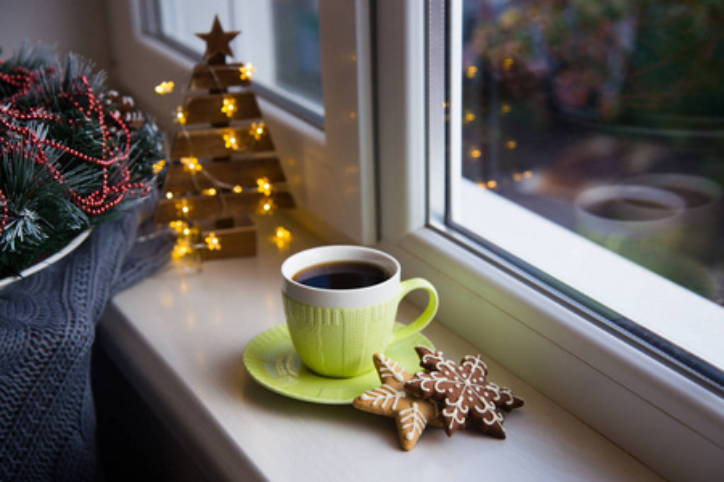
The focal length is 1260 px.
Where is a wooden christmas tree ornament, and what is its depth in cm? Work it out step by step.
Location: (221, 156)
Endpoints: (218, 18), (224, 256)
Apparent size = √((224 - 218)² + (256 - 18)²) = 238 px
Physical size ≈ 21.6 cm
Distance = focal length × physical size / apparent size = 1260 × 21.6 / 238 = 114.4 cm
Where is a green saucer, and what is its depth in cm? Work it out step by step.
Location: (309, 384)
Endpoints: (246, 368), (419, 370)
Apparent size = √((419 - 246)² + (370 - 368)²) = 173 px
Physical size ≈ 13.2 cm
Distance = focal length × physical size / apparent size = 1260 × 13.2 / 173 = 96.1 cm
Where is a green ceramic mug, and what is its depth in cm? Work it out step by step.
Location: (346, 307)
Endpoints: (285, 312), (436, 299)
Apparent size = √((436 - 285)² + (312 - 299)²) = 152 px
Physical size ≈ 11.3 cm
Distance = focal length × physical size / apparent size = 1260 × 11.3 / 152 = 93.7 cm
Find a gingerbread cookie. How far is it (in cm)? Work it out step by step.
Location: (462, 392)
Endpoints: (415, 349), (502, 418)
Apparent size = √((502 - 415)² + (418 - 349)²) = 111 px
Physical size ≈ 7.9 cm
Distance = focal length × physical size / apparent size = 1260 × 7.9 / 111 = 89.7 cm
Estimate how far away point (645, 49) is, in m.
0.86
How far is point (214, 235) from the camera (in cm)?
116.3
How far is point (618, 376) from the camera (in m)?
0.88
